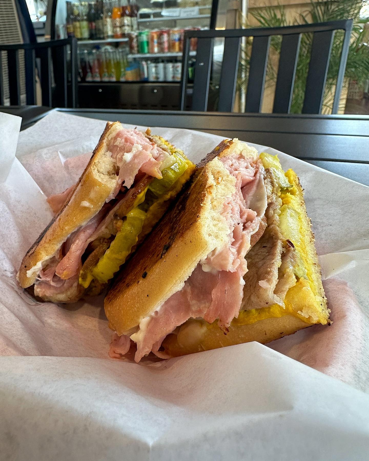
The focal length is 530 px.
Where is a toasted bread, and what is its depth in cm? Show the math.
Pixel: (265, 318)
Opposite edges: (167, 355), (318, 264)
Apparent span = √((318 - 167)² + (355 - 264)²) = 176 px
Real span ≈ 8.3 cm
Distance = focal length × real span / apparent span = 530 × 8.3 / 176 = 25.0 cm
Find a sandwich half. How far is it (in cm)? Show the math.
Pixel: (221, 262)
Opposite edges: (114, 357), (300, 187)
Apparent span = √((300 - 114)² + (357 - 187)²) = 252 px
Real span ≈ 12.0 cm
Distance = focal length × real span / apparent span = 530 × 12.0 / 252 = 25.2 cm
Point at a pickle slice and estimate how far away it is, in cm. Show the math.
Pixel: (120, 246)
Opposite edges: (99, 281), (142, 210)
Apparent span = √((142 - 99)² + (281 - 210)²) = 83 px
Real span ≈ 4.3 cm
Distance = focal length × real span / apparent span = 530 × 4.3 / 83 = 27.5 cm
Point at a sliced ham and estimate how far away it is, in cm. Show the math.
Pixel: (215, 269)
Opposite edges: (139, 361), (263, 168)
Apparent span = √((263 - 139)² + (361 - 168)²) = 229 px
Real span ≈ 10.7 cm
Distance = focal length × real span / apparent span = 530 × 10.7 / 229 = 24.8 cm
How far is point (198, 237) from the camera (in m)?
0.230
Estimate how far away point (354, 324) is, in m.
0.241
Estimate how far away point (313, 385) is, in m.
0.188
